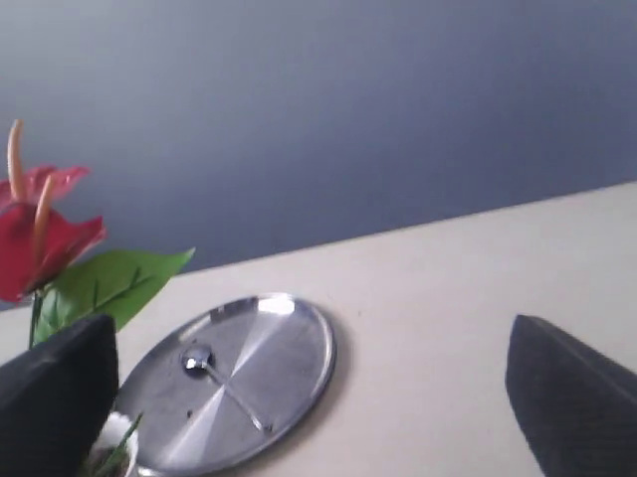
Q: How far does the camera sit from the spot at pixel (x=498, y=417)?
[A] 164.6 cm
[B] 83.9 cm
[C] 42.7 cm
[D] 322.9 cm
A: [C] 42.7 cm
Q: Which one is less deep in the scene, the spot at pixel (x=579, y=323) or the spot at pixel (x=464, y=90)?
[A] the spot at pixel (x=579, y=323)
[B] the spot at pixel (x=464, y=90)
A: [A] the spot at pixel (x=579, y=323)
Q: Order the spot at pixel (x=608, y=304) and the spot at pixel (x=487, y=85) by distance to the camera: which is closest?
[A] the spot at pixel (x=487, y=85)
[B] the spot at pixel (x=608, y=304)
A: [B] the spot at pixel (x=608, y=304)
